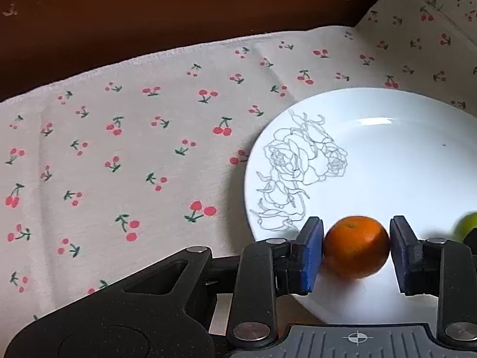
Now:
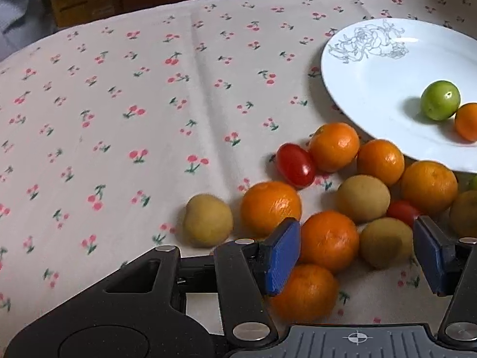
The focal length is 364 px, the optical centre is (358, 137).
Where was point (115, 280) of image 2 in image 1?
on the gripper
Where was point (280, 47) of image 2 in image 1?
[148, 164]
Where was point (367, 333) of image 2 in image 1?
on the gripper
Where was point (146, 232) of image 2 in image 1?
out of view
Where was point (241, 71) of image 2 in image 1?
[93, 219]
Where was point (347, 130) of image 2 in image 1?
out of view
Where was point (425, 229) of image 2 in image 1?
on the gripper
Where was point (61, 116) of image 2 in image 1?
out of view
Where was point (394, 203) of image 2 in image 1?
out of view
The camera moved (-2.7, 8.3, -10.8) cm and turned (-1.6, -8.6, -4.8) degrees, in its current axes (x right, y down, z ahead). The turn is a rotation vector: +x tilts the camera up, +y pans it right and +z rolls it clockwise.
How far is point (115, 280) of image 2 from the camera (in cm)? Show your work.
Match in image 1: it moves with the camera, so can't triangulate
Depth by eye ≈ 7.1 cm
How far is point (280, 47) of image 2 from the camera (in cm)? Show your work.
Match in image 1: (148, 164)
Lens distortion: too large to triangulate
Depth by eye ≈ 31.9 cm
